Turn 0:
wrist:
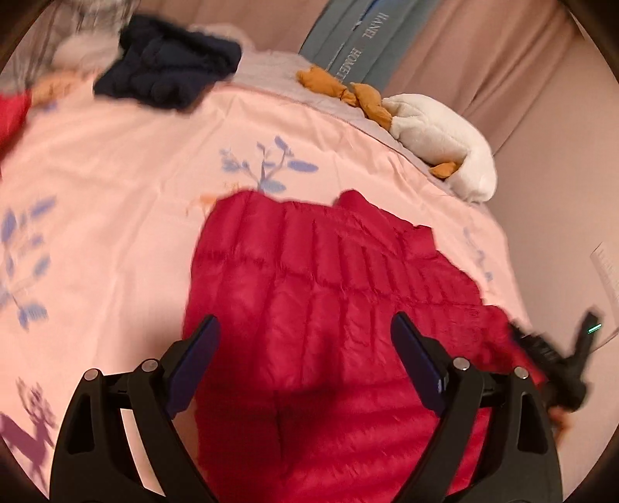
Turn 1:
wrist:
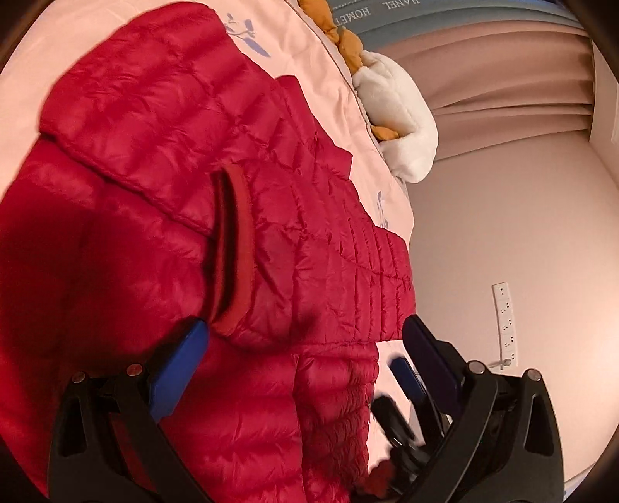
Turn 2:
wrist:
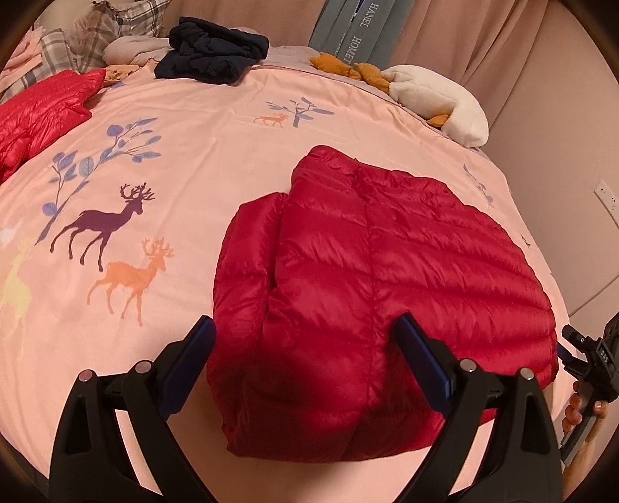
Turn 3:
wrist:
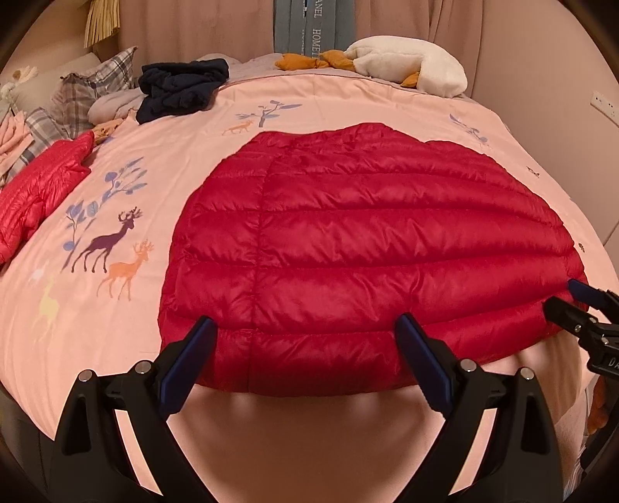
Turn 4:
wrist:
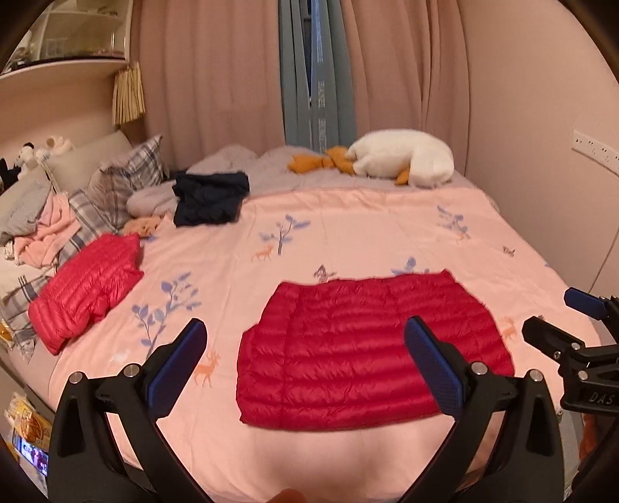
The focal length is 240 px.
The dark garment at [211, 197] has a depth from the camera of 79 cm.
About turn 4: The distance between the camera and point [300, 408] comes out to 25 cm.
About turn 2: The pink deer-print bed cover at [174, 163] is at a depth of 24 cm.
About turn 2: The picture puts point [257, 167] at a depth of 28 cm.
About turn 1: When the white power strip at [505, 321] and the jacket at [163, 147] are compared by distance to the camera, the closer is the jacket.
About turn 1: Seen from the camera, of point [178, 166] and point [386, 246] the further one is point [386, 246].
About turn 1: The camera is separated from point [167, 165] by 10 cm.
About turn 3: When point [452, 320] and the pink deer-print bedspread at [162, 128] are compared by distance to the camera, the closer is point [452, 320].
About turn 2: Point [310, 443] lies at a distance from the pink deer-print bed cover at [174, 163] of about 30 cm.
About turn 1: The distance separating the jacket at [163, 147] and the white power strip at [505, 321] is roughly 127 cm.
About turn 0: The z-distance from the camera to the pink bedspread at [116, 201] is 19 cm.
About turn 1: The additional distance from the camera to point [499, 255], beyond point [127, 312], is 85 cm.
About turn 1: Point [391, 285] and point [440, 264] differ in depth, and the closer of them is point [391, 285].
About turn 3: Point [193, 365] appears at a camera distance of 8 cm.
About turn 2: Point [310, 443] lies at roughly 8 cm from the camera.
